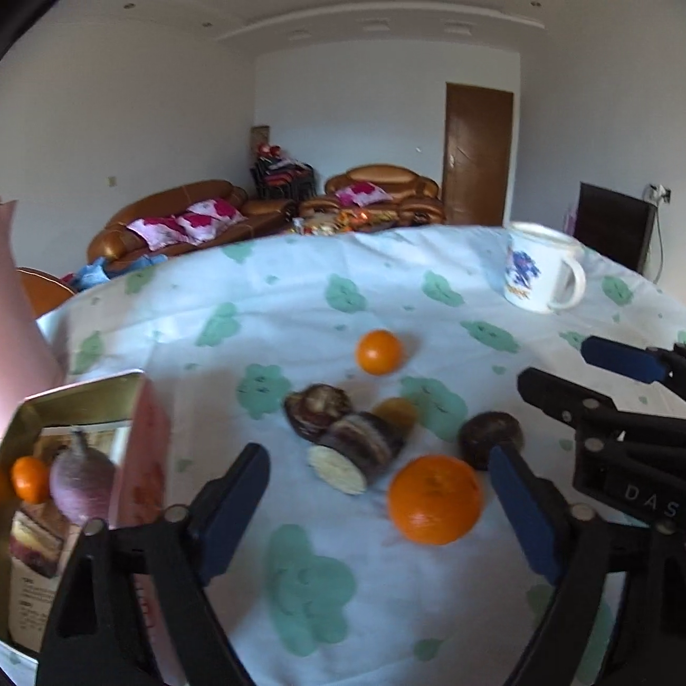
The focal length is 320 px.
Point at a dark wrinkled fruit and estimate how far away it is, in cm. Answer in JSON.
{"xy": [315, 408], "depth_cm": 19.3}
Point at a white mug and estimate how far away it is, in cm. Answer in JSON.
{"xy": [544, 256], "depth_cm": 32.1}
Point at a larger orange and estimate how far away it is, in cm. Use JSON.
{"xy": [436, 501], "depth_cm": 13.4}
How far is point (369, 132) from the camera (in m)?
3.400
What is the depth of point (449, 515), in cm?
13.1
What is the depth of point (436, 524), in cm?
13.0
